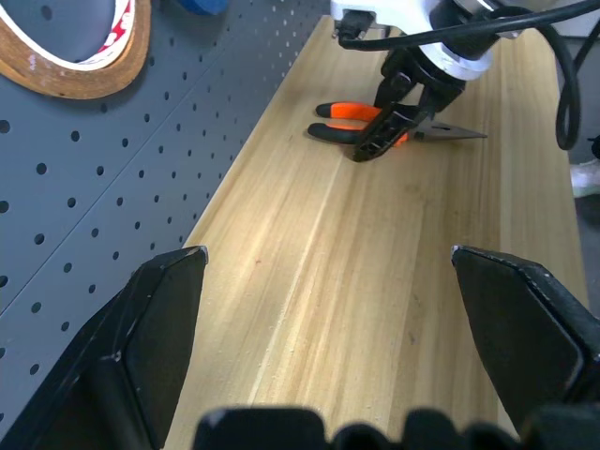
| farthest of the point at column 254, row 83 and the point at column 224, row 382 | the point at column 254, row 83 |
| the point at column 222, row 226 depth estimate | 31 centimeters |
| nearer of the point at column 449, row 313 and the point at column 287, row 220 | the point at column 449, row 313 |
| closer to camera (the point at column 163, row 205 vs the point at column 266, row 194) | the point at column 163, row 205 |
| direct distance the point at column 163, row 205–the point at column 222, row 226 | 6 centimeters |
